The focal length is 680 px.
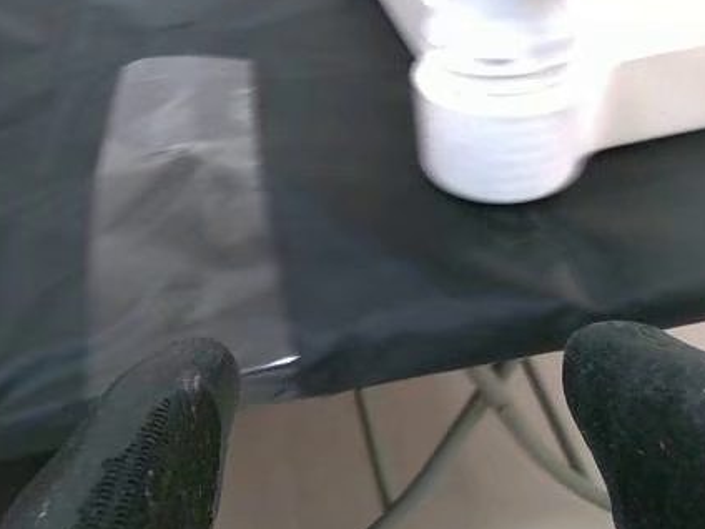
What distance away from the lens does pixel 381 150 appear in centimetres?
25.5

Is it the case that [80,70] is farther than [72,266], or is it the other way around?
[80,70]

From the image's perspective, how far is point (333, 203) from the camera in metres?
0.23

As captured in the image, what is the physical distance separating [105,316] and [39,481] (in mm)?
146

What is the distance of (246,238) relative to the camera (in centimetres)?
22.5

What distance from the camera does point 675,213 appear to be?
0.702 feet

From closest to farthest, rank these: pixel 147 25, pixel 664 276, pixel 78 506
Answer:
pixel 78 506 → pixel 664 276 → pixel 147 25

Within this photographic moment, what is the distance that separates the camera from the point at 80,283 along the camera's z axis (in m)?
0.22

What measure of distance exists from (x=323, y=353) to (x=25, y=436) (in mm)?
91

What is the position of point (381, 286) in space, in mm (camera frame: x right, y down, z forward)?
(8, 7, 204)

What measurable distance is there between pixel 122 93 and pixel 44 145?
0.143 feet

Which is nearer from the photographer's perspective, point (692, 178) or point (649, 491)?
point (649, 491)

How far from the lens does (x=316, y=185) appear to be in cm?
24.3

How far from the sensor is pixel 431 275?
20.5 centimetres

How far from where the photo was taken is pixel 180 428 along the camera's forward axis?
3.03 inches

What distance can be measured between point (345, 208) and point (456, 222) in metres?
0.04

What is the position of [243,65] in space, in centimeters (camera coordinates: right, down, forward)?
(-5.1, -9.2, 31.4)

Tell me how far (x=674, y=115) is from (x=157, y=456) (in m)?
0.22

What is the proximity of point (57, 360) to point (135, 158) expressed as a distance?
0.10 m

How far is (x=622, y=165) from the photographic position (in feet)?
0.77

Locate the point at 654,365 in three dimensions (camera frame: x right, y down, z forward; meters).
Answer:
(0.037, 0.012, 0.081)

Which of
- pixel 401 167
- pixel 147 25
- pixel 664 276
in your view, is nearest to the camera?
pixel 664 276

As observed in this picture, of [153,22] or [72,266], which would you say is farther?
[153,22]
